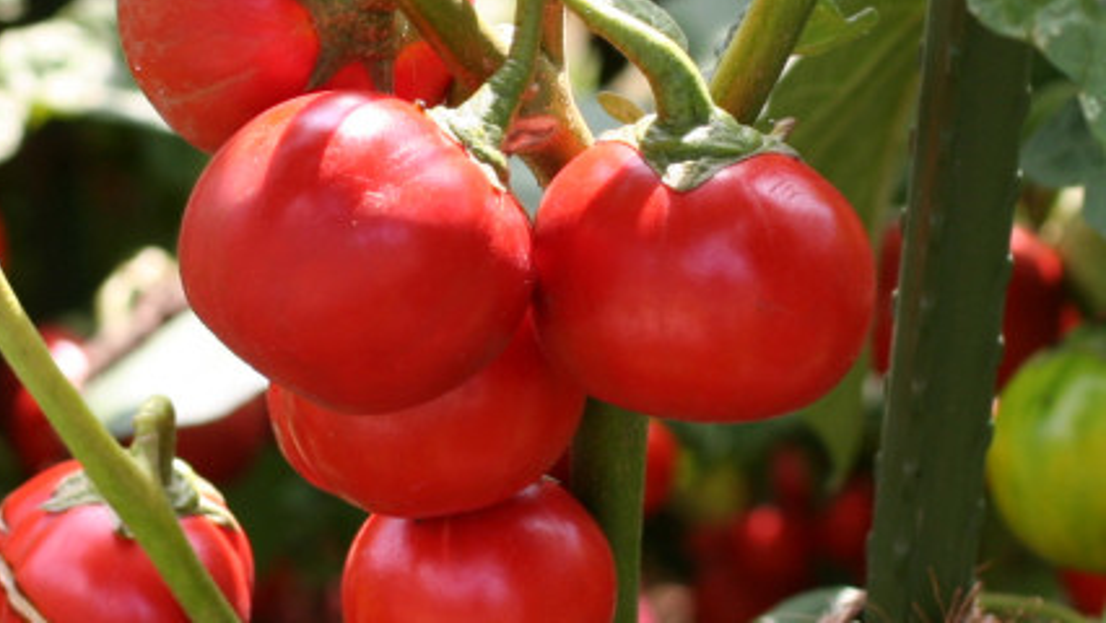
> Could you work out the distance between the thick green stem at <504, 81> and the green calyx at <697, 146>?
[A] 2.0 centimeters [B] 4.7 centimeters [C] 3.0 centimeters
[C] 3.0 centimeters
> Give the depth of the green calyx at <697, 146> relative to the camera.
[A] 28.3 centimeters [B] 65.8 centimeters [C] 43.2 centimeters
[C] 43.2 centimeters
> Please tell me the depth of the ripe red fruit at <242, 16> as seen from the camera.
[A] 9.3 centimeters [B] 44.7 centimeters [C] 20.4 centimeters [D] 4.3 centimeters
[B] 44.7 centimeters
> Distance of the fruit stem at <606, 24> from the lens?
[A] 43.6 centimeters [B] 86.0 centimeters [C] 31.1 centimeters [D] 61.2 centimeters
[A] 43.6 centimeters
> Is the camera more than 30 centimeters away from the thick green stem at <504, 81>?
[A] No [B] Yes
[B] Yes
> Now find how far the fruit stem at <606, 24> is from the ripe red fruit at <242, 16>.
[A] 11.8 centimeters [B] 5.7 centimeters [C] 24.2 centimeters
[B] 5.7 centimeters
> Straight-line distance, the red tomato at <354, 253> to pixel <214, 89>?
[A] 13.0 centimeters [B] 8.1 centimeters [C] 20.8 centimeters [D] 5.0 centimeters
[D] 5.0 centimeters
